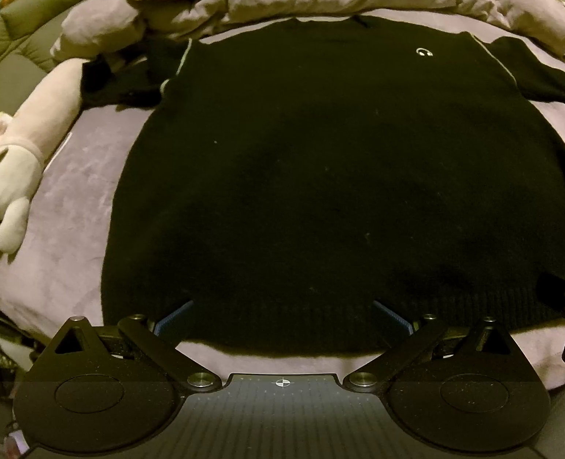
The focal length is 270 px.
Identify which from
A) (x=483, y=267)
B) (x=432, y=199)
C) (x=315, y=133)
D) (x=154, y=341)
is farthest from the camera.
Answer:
(x=315, y=133)

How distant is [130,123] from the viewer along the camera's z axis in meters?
0.38

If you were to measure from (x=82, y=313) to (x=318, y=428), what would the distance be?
0.32 m

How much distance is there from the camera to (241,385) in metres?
0.06

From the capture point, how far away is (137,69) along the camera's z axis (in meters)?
0.49

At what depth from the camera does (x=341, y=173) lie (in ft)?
0.79

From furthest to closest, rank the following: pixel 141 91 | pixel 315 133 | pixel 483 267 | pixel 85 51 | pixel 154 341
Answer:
pixel 85 51 → pixel 141 91 → pixel 315 133 → pixel 483 267 → pixel 154 341

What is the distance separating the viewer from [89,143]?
15.05 inches

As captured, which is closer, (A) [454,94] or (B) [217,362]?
(B) [217,362]

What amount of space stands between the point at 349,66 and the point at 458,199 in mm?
257

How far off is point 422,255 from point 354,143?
128 millimetres

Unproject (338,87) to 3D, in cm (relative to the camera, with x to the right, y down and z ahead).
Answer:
(7.1, -18.0, 30.8)

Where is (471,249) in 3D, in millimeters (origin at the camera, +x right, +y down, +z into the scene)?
(158, 16, 189)

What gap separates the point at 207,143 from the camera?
11.21 inches

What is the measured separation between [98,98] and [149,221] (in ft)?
1.50

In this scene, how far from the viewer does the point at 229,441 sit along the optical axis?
0.04 meters

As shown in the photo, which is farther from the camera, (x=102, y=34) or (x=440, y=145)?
(x=102, y=34)

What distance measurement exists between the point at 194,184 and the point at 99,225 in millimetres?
164

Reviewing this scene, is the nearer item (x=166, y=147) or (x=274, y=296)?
(x=274, y=296)

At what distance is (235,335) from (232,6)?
0.70 metres

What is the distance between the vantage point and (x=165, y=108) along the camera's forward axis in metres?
0.34

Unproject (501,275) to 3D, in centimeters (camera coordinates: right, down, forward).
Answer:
(18.6, 3.8, 17.5)

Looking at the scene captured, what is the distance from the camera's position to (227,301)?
20.9cm
